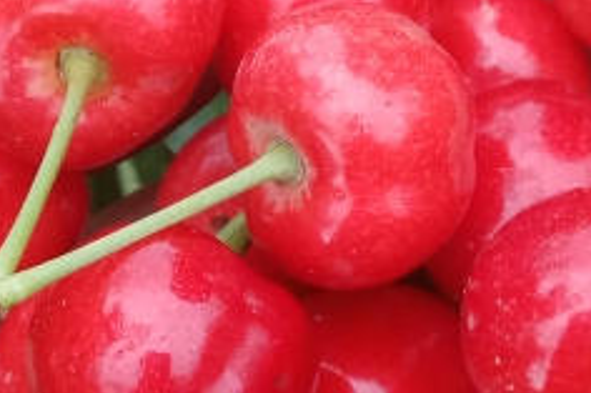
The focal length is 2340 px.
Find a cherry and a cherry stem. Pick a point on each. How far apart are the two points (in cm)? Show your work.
Cherry: pixel (354, 143), depth ≈ 17.7 cm
Cherry stem: pixel (98, 251), depth ≈ 16.8 cm
Difference across the image ≈ 2.0 cm
Depth difference = 17.7 - 16.8 = 0.9 cm
Distance = √(difference across the image² + depth difference²) = √(2.0² + 0.9²) = 2.2 cm
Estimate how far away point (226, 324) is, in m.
0.181
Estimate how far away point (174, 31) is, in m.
0.188
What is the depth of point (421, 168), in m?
0.180
